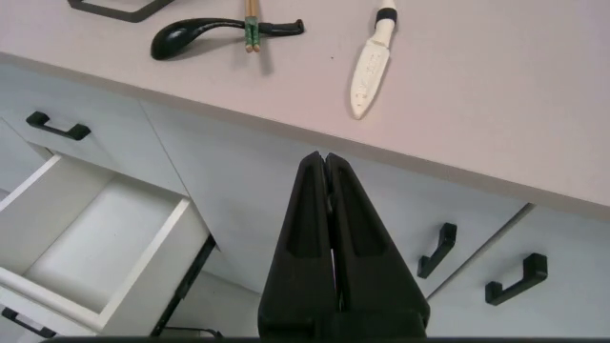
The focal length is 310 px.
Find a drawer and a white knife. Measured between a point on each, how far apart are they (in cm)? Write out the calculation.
Drawer: pixel (105, 234), depth ≈ 63.4 cm
White knife: pixel (374, 60), depth ≈ 29.8 cm
Gap in the image plane ≈ 53.2 cm
Depth gap = 63.4 − 29.8 = 33.6 cm
Total distance = √(gap in the image plane² + depth gap²) = √(53.2² + 33.6²) = 62.9 cm
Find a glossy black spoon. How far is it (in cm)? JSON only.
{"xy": [178, 33], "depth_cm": 31.3}
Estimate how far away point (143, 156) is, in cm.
44.4
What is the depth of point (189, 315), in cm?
88.8
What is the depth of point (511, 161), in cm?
23.5
